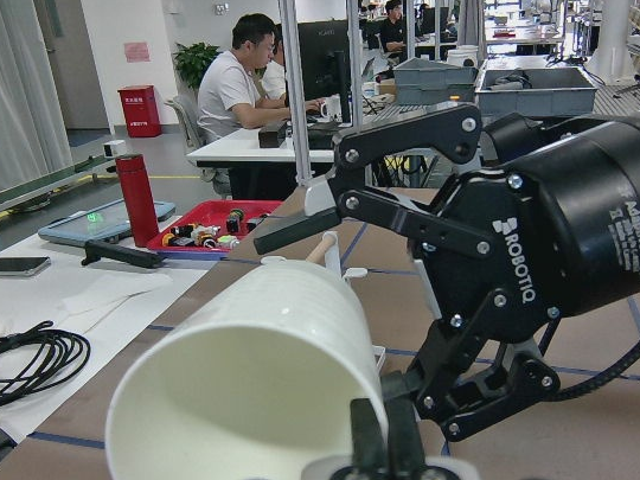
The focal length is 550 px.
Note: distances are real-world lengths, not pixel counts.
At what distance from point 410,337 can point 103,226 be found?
37.59 inches

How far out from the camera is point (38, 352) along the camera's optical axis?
94.4cm

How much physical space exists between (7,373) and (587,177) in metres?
0.96

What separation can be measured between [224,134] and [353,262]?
183.6cm

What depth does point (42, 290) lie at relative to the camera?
3.886 ft

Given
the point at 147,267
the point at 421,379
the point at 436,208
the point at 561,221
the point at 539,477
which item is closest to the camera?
the point at 561,221

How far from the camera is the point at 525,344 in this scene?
251 mm

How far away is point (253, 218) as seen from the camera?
4.561 feet

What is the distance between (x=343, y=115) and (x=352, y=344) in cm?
230.3

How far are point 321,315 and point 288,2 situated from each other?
4.113ft

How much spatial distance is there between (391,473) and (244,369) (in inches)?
3.92

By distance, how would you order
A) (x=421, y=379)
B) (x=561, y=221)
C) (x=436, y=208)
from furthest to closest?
1. (x=421, y=379)
2. (x=436, y=208)
3. (x=561, y=221)

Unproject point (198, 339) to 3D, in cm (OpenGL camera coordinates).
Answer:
(-4.5, -3.7, -20.5)

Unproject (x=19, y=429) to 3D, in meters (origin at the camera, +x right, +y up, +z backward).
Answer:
(-0.419, -0.265, -0.787)

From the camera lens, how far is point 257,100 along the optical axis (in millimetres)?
2723

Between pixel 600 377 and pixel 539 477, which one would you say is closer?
pixel 600 377

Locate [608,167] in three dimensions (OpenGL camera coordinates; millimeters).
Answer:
(112, 28, -208)

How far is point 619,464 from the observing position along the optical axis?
1.774 ft

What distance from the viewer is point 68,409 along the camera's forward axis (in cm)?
69.7

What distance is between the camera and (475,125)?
0.717 feet

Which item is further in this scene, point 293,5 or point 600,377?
point 293,5

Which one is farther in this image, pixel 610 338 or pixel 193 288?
pixel 193 288

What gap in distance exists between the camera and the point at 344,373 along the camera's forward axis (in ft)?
0.69
